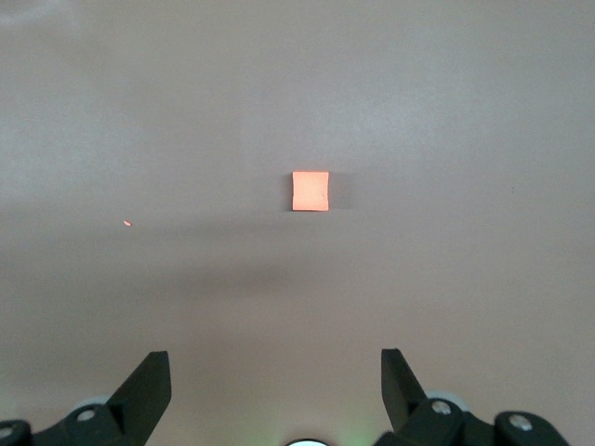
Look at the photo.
Find the distance between the spot at (x=495, y=128) and the camera. Round it. Reply in plain English.
=> The camera is 24 in from the spot at (x=495, y=128).
Depth reading at the orange block near (x=310, y=190)? Round it. Reply in plain English.
=> Depth: 23 in.
depth check: the spot at (x=278, y=54) vs the spot at (x=250, y=402), which is farther
Reply in plain English.
=> It's the spot at (x=250, y=402).
Which one is farther, camera-wise: the spot at (x=420, y=406) or the spot at (x=391, y=309)? Reply in plain English.
=> The spot at (x=391, y=309) is farther.
what depth is the spot at (x=239, y=240) at
Round it. Reply in plain English.
=> I'd estimate 27 in.
Distance between the spot at (x=239, y=240) and the orange block near (x=310, y=190) please
Round it. Reply in plain English.
=> The distance is about 7 in.
